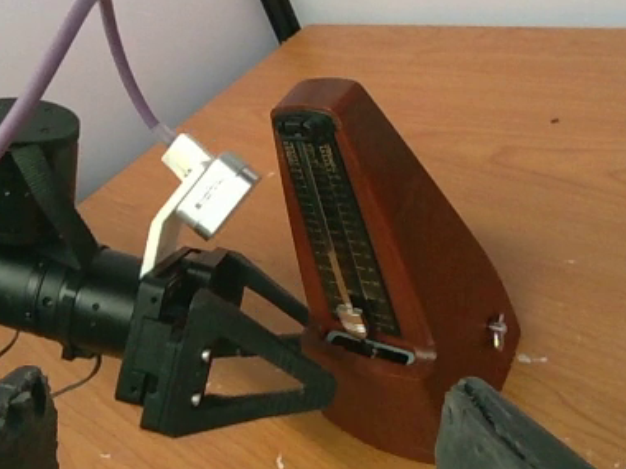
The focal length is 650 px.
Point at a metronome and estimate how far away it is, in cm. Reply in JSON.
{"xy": [412, 316], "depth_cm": 30.2}
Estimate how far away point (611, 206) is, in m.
0.427
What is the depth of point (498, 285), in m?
0.347
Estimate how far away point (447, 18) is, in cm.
74.5
